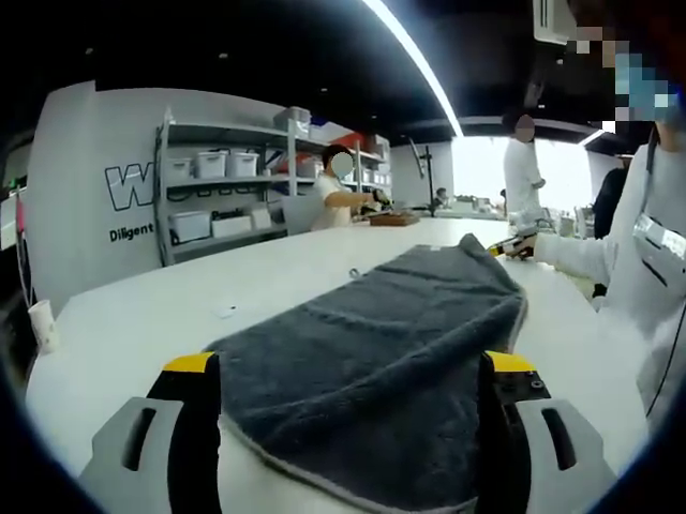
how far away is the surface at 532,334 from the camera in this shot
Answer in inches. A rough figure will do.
About 8 inches.

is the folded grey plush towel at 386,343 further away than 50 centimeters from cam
No.

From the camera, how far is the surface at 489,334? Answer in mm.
About 206 millimeters.

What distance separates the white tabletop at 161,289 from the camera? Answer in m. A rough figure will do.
About 0.44 meters.

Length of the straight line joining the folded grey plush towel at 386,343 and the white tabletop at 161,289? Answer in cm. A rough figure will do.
About 57 centimeters.

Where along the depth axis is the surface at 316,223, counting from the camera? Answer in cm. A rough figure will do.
About 176 centimeters.

